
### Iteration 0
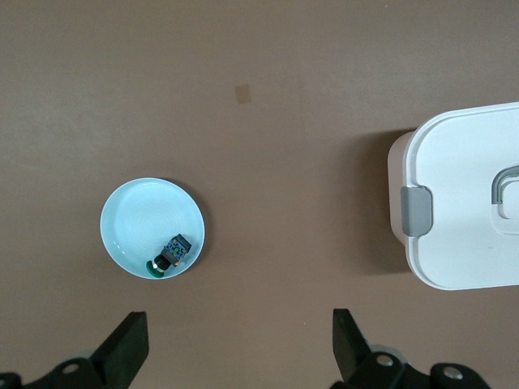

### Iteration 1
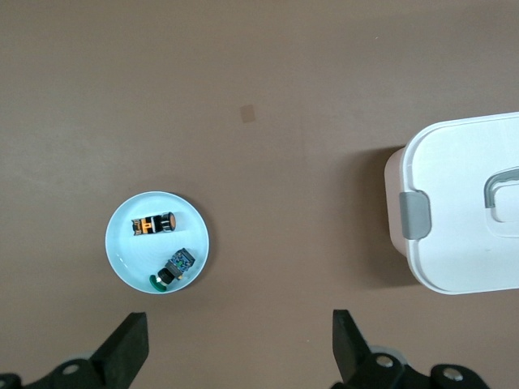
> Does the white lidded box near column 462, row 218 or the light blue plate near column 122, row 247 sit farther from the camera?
light blue plate
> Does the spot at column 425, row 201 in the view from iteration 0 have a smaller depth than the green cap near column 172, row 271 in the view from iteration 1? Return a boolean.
True
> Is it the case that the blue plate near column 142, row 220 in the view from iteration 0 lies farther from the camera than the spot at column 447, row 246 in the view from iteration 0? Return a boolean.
True
